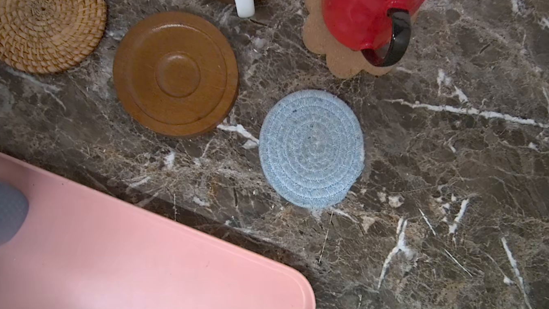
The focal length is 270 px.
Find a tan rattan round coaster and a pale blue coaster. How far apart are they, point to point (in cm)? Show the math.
Tan rattan round coaster: pixel (40, 8), depth ≈ 24.6 cm
Pale blue coaster: pixel (312, 149), depth ≈ 26.6 cm
Offset across the image ≈ 27.1 cm
Depth offset = 26.6 − 24.6 = 2.0 cm
Straight-line distance = √(offset across the image² + depth offset²) = √(27.1² + 2.0²) = 27.2 cm
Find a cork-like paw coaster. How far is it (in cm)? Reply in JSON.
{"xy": [347, 61], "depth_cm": 27.6}
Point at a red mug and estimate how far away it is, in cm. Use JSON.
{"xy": [355, 3], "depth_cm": 21.3}
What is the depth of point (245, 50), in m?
0.270
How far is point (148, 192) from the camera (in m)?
0.252
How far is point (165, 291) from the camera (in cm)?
24.6
